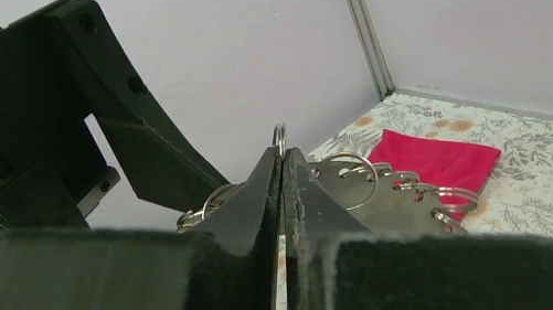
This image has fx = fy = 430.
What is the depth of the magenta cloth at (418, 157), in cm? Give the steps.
Real size ≈ 20.6 cm
Edge pixels: (373, 149), (491, 171)
Size in the image = √((491 - 373)² + (171 - 149)²) = 120 px
Distance from the camera = focal length · real size / size in the image = 430 · 20.6 / 120 = 73.8 cm
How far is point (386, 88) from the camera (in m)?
1.058
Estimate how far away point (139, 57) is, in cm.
77.3
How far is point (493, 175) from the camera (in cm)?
63.8
